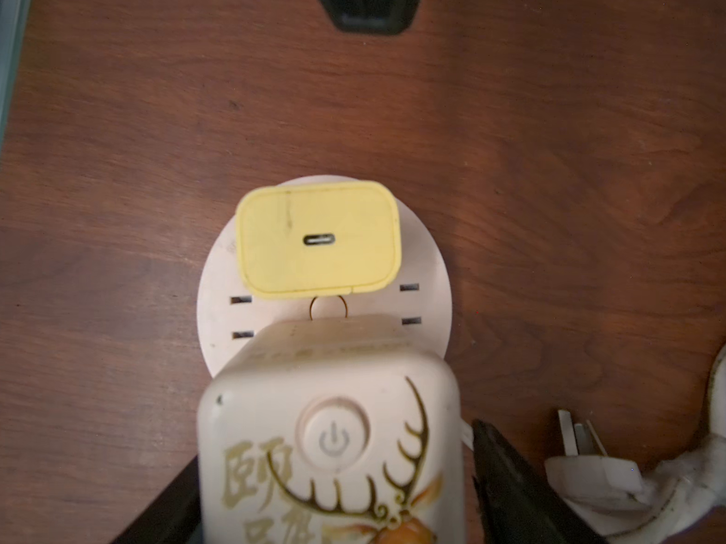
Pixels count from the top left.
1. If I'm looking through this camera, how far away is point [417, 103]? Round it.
Looks like 15 centimeters.
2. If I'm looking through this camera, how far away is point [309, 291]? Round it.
Looks like 9 centimeters.
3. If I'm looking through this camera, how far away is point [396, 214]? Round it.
Looks like 9 centimeters.
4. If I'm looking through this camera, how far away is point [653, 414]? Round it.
Looks like 16 centimeters.
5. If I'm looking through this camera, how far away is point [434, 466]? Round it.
Looks like 6 centimeters.
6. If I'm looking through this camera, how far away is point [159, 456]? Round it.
Looks like 15 centimeters.
